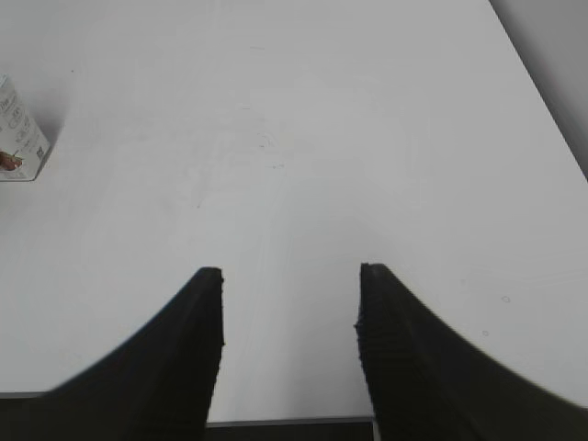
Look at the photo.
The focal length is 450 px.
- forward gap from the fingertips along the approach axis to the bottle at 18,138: 31.7 centimeters
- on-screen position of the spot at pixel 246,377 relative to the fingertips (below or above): below
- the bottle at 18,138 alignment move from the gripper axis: 24.7 centimeters left, 4.6 centimeters down
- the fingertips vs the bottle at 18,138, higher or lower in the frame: lower
